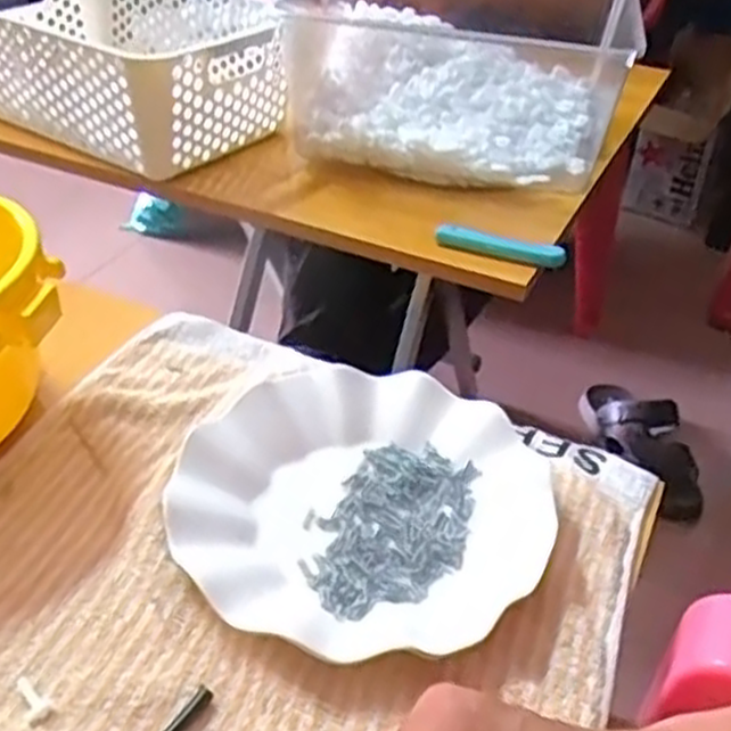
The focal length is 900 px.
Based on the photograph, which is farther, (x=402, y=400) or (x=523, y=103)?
(x=523, y=103)

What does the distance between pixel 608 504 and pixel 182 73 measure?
471mm

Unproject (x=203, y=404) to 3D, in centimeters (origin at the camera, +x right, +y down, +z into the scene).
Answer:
(-9.3, 2.2, 52.0)

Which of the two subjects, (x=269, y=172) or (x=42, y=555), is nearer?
(x=42, y=555)

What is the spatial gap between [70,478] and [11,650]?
0.343ft

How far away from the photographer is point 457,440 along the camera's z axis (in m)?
0.489

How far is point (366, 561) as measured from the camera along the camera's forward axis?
1.410 feet

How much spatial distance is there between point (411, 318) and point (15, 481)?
2.193 feet

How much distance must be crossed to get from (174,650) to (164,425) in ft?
0.482

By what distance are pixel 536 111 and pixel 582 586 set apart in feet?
1.834

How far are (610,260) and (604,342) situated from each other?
0.138 meters

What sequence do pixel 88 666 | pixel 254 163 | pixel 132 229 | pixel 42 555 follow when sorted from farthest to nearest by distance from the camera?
pixel 132 229
pixel 254 163
pixel 42 555
pixel 88 666

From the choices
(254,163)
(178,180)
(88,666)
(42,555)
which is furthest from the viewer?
(254,163)

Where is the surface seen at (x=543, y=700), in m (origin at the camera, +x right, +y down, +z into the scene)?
(0.074, 0.139, 0.380)

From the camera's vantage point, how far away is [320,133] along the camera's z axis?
2.570ft

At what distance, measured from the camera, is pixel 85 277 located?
5.704 ft

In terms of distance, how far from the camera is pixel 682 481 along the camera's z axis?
1.183 metres

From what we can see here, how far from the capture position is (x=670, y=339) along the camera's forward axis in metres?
1.441

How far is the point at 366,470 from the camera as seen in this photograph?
18.80 inches

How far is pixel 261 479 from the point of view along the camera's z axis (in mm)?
470

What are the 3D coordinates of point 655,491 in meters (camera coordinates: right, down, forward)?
(0.158, 0.068, 0.490)

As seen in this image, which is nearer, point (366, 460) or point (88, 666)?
point (88, 666)

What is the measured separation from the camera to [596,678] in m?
0.390
